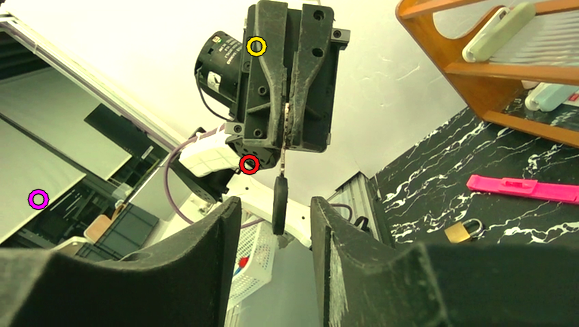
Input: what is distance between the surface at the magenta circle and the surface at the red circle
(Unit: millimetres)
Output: 2912 millimeters
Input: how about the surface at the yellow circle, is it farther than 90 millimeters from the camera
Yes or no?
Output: Yes
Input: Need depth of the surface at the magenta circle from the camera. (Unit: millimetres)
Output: 2450 millimeters
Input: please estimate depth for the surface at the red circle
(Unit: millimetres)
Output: 396 millimeters
